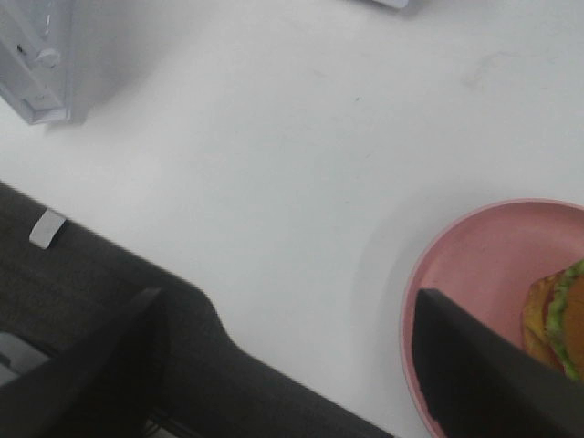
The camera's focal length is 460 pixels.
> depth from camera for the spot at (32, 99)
Close to 14.5 inches.
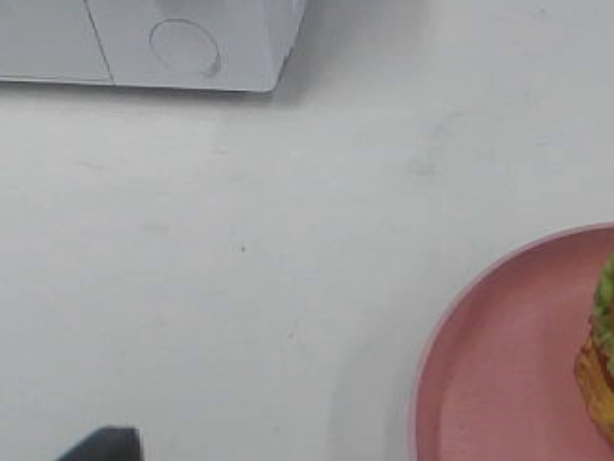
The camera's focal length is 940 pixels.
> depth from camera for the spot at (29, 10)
Close to 20.5 inches.
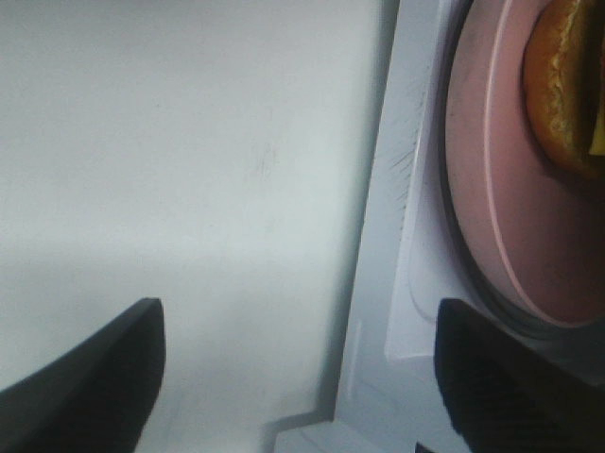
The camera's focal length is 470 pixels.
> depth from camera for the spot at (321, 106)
Close to 9.6 inches.
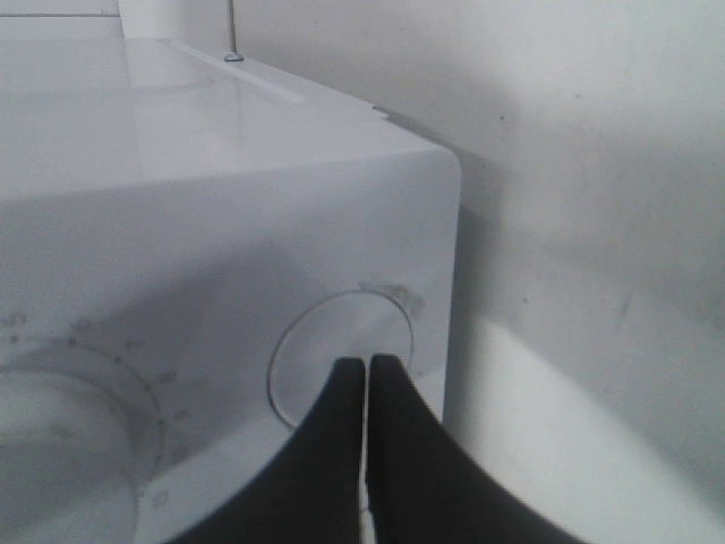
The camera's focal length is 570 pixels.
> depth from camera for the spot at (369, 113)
Close to 5.9 inches.
